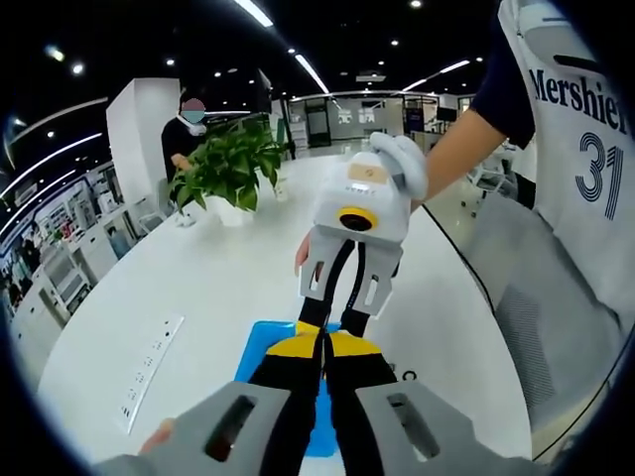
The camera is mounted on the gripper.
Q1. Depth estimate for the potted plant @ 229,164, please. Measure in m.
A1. The potted plant @ 229,164 sits about 0.499 metres away.

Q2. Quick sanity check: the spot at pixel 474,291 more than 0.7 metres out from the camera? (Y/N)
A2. N.

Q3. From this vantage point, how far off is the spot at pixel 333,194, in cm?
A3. Its depth is about 13.8 centimetres.

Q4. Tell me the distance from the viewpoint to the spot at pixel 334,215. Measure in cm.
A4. Close to 15.1 centimetres.

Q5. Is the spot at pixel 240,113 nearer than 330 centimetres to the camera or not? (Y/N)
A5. N.

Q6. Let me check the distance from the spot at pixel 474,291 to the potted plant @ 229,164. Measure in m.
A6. Straight line: 0.637 metres.

